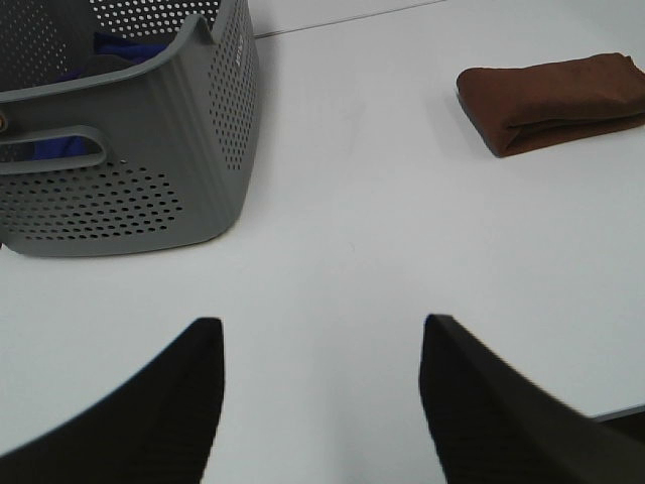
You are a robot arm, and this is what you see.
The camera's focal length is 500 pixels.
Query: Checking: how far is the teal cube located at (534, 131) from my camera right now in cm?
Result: Teal cube not visible.
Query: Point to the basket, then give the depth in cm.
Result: (131, 171), 38.4 cm
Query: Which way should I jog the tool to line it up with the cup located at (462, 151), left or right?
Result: Can't see any cup.
